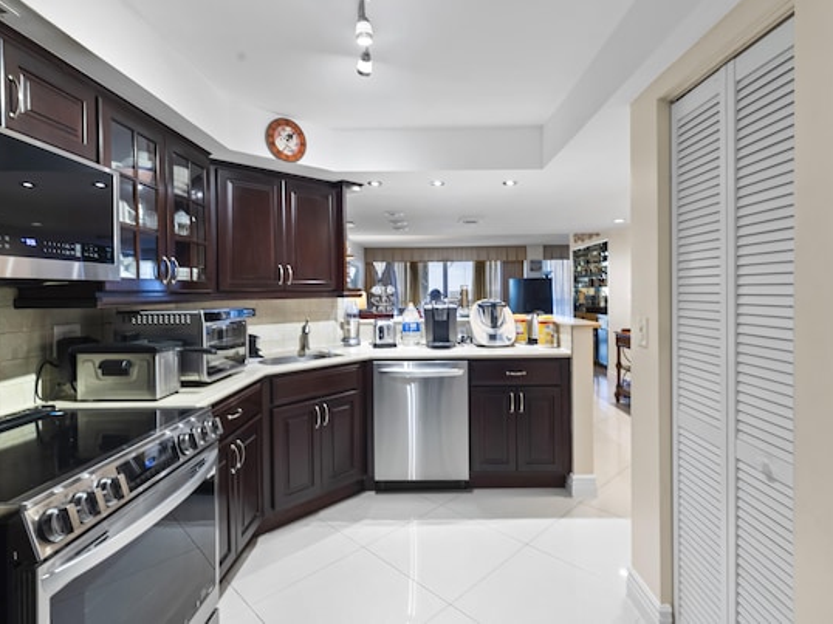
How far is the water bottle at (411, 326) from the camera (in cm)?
338.1
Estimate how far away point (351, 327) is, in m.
3.449
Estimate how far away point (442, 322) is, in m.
3.162
